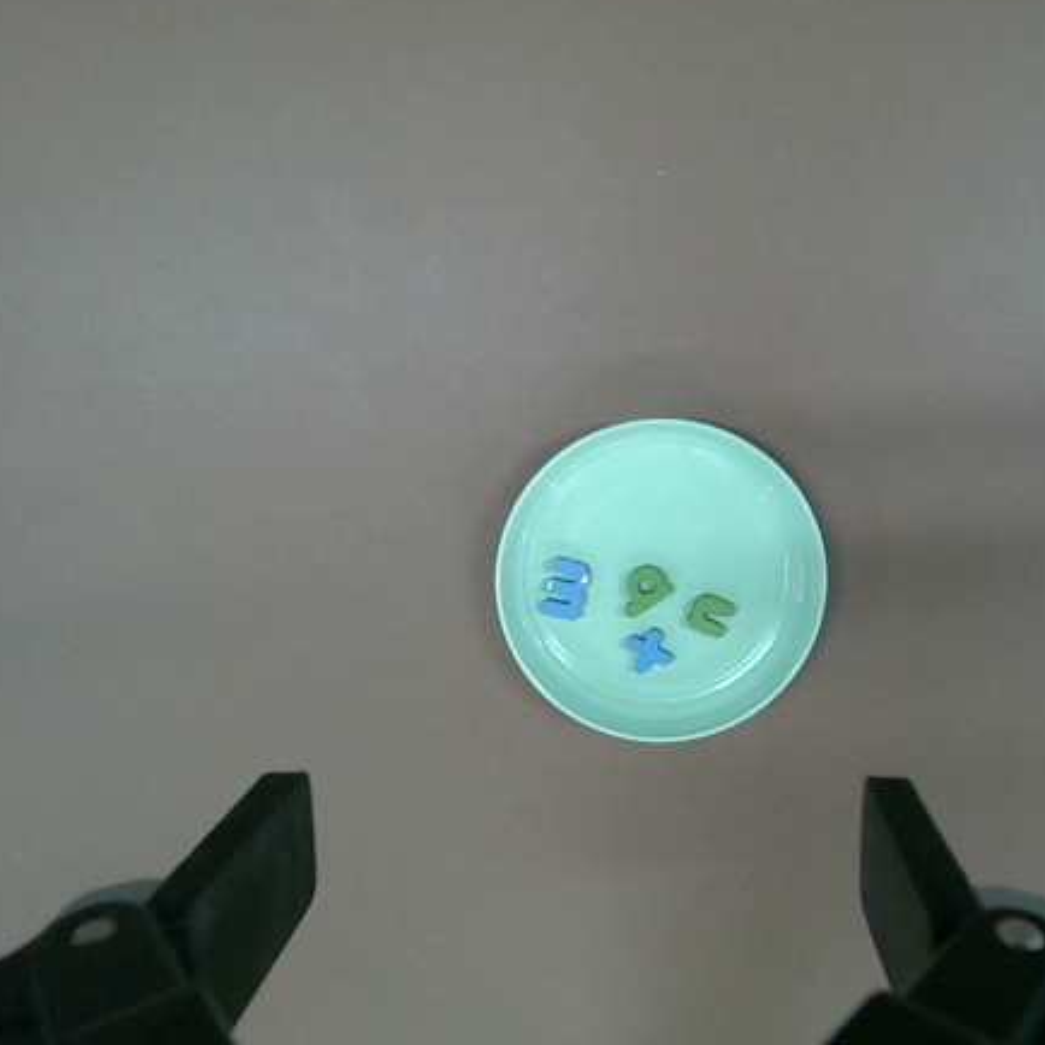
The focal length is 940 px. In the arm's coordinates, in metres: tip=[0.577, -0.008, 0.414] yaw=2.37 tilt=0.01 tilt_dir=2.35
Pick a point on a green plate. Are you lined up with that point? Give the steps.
Green plate: at (771, 516)
Spot straight below the gripper: (622, 518)
Offset right in the image ≈ 0.093 m
Offset up in the image ≈ -0.001 m
Image right, in the arm's axes = (cos(yaw), sin(yaw)) = (cos(2.37), sin(2.37)) = (-0.717, 0.697)
Image up, in the arm's axes = (-sin(yaw), cos(yaw)) = (-0.697, -0.717)
Move = offset right * image right + offset up * image up = 0.093 * (-0.717, 0.697) + (-0.001) * (-0.697, -0.717) = (-0.066, 0.066) m
Target = tip + move = (0.577, -0.008) + (-0.066, 0.066) = (0.511, 0.058) m
Length of the move = sqrt((-0.066)^2 + 0.066^2) = 0.093 m
Lined up (within 0.02 m)? 0.093 >= 0.02, so no
